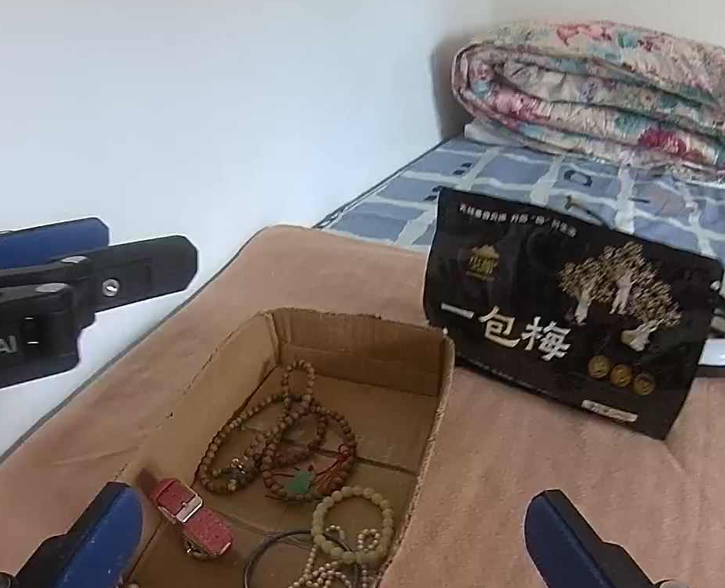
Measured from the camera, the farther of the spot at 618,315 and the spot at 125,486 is the spot at 618,315.
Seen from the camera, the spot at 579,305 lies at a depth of 34cm.
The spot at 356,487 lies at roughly 31cm from the camera.
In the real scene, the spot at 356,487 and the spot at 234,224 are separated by 40cm, point to point.
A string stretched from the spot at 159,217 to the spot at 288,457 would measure 31cm.
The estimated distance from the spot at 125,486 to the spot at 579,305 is 33cm.
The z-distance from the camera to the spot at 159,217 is 49cm.
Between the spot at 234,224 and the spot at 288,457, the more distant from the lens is the spot at 234,224.
